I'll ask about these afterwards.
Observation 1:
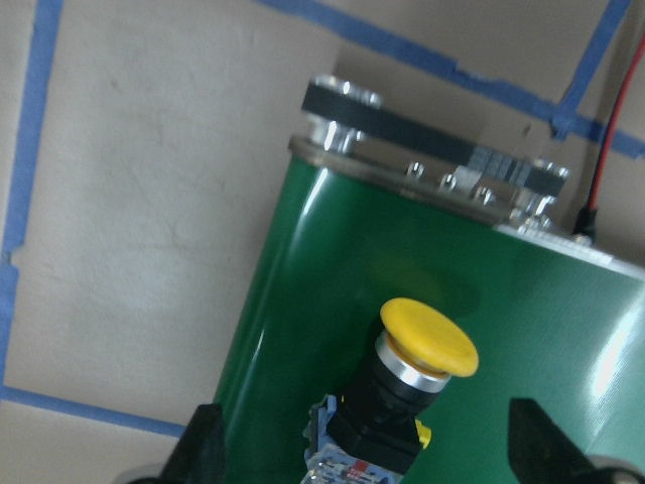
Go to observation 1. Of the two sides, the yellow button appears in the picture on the right.
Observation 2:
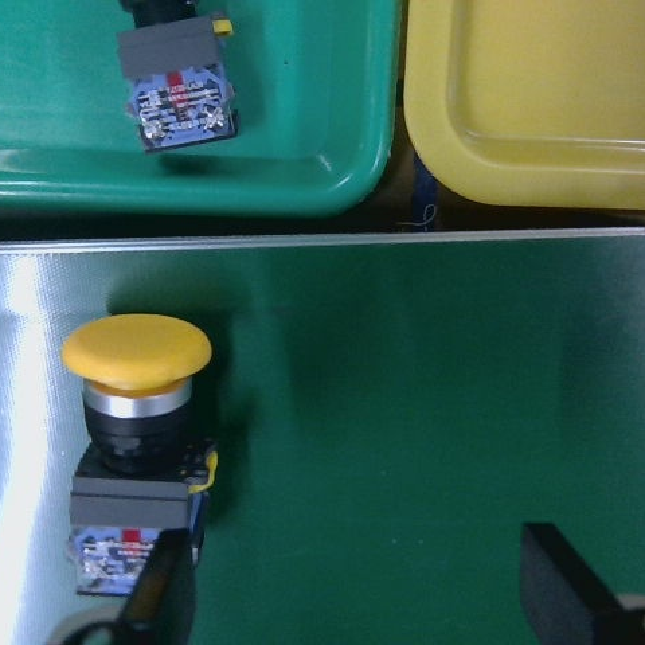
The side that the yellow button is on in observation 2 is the left.
